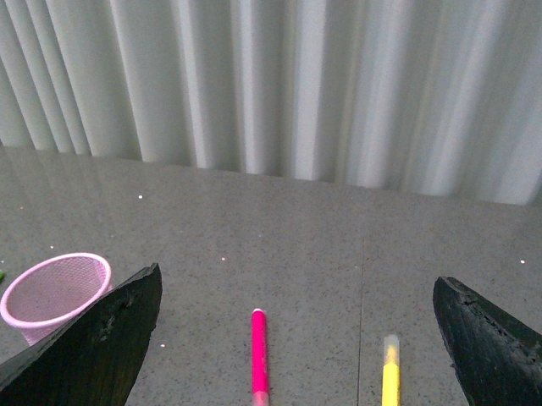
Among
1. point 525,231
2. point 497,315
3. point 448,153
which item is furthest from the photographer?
point 448,153

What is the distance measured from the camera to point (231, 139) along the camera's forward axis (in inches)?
28.84

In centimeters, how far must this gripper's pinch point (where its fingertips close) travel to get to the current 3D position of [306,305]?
32.4

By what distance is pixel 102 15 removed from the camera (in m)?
0.64

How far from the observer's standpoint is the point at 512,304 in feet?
1.35

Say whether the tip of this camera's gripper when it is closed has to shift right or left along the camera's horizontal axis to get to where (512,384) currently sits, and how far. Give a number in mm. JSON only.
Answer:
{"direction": "right", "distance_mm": 43}

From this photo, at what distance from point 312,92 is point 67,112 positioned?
54.5 centimetres

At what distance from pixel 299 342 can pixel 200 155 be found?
1.608 ft

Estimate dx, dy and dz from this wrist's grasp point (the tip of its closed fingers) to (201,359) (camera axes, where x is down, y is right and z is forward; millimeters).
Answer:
(135, -79, 247)

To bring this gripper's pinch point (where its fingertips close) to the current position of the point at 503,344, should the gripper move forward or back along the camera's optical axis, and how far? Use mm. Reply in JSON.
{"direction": "back", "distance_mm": 28}

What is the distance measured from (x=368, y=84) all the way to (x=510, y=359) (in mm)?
600

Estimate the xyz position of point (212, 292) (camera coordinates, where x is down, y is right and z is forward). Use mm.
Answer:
(108, -73, 426)

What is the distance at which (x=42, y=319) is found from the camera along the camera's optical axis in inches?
12.66

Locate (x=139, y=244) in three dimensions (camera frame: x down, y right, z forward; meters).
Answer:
(0.056, -0.200, 0.512)

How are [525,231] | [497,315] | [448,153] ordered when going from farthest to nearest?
[448,153], [525,231], [497,315]

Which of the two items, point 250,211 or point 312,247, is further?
point 250,211

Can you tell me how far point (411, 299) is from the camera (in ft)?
1.37

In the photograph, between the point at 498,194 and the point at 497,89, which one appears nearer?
the point at 497,89

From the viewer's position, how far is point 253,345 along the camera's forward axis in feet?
1.15

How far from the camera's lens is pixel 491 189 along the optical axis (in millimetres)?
637

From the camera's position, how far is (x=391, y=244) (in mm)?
511

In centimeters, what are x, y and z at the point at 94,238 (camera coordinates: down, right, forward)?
(4.8, -27.6, 52.5)

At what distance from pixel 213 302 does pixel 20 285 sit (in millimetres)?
197

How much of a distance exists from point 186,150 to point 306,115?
0.29m

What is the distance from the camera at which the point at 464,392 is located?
0.09m

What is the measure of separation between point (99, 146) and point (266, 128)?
399 millimetres

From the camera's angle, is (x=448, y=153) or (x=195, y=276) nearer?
(x=195, y=276)
